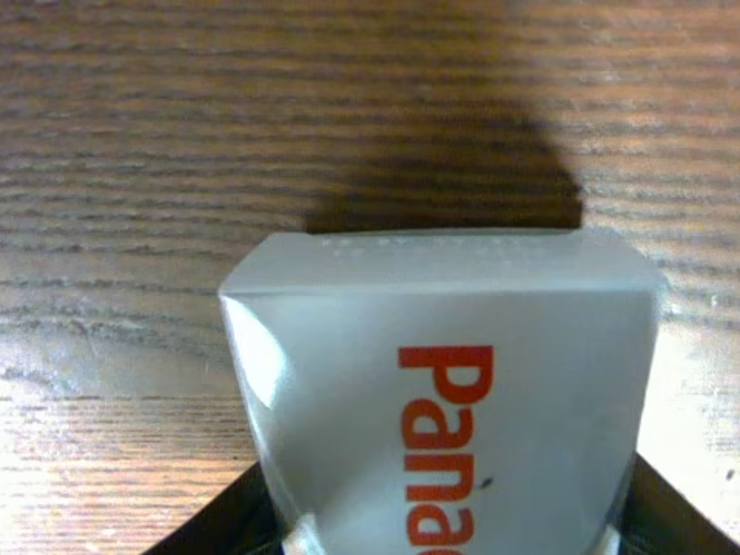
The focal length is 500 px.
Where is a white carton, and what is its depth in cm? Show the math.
Position in the image: (443, 349)
Edge pixels: (244, 392), (643, 392)
Apparent size = 643 - 244 = 399 px
Actual size ≈ 5.0 cm
Distance from the camera = focal length × actual size / apparent size = 500 × 5.0 / 399 = 6.3 cm
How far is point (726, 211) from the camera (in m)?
0.081
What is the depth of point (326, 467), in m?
0.065
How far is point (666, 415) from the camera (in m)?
0.095
